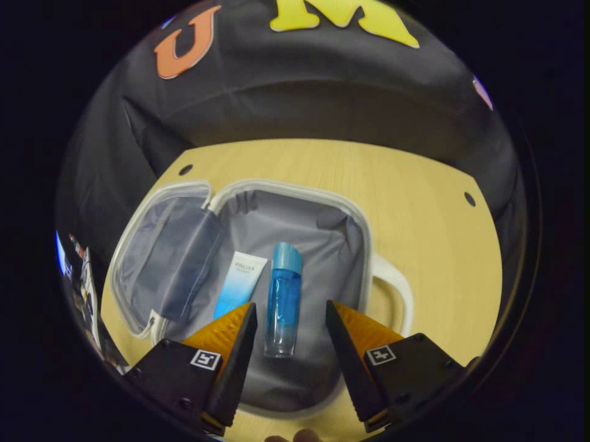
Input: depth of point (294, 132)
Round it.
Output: 19 inches
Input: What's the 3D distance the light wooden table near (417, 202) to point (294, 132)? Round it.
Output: 15 inches
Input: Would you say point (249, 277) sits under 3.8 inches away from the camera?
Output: No
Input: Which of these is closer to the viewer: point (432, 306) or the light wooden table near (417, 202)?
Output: Point (432, 306)
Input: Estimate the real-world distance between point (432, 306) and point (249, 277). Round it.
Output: 10 inches
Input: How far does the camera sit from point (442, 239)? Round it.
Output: 10 inches
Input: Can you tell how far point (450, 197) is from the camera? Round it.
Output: 12 inches
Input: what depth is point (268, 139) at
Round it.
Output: 20 inches
